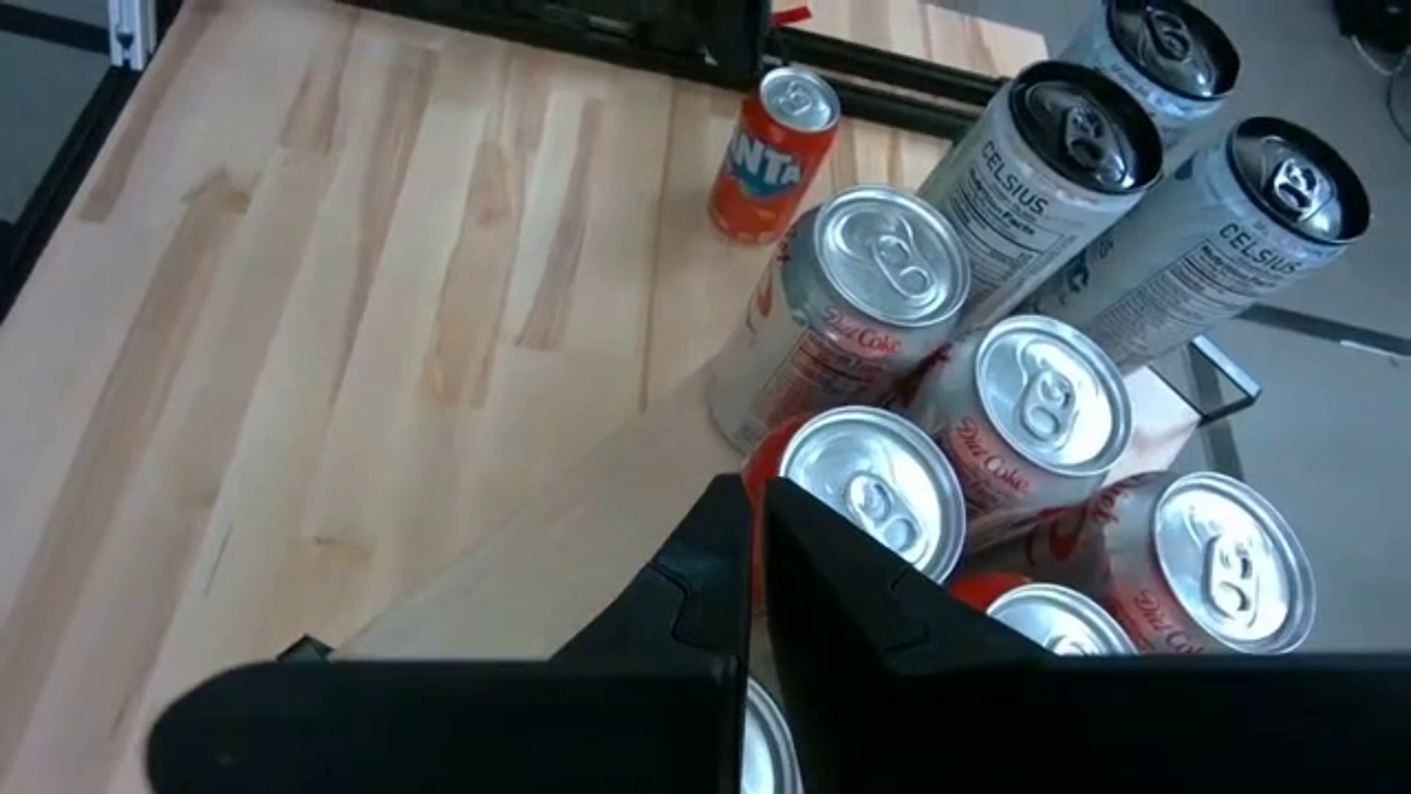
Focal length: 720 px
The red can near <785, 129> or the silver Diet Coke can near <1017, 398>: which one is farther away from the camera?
red can
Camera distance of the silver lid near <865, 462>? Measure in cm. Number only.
19.4
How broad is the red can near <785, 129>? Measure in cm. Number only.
6.0
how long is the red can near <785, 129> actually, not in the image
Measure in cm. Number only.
12.4
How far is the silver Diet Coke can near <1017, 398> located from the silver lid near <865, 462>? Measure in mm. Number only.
59
